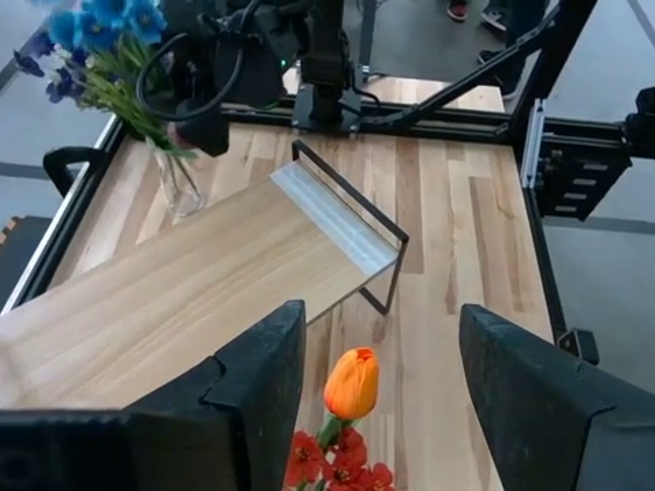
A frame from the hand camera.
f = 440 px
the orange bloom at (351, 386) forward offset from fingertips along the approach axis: 126 millimetres
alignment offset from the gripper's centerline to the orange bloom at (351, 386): left: 9 millimetres, then down: 114 millimetres
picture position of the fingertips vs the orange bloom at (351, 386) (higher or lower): higher
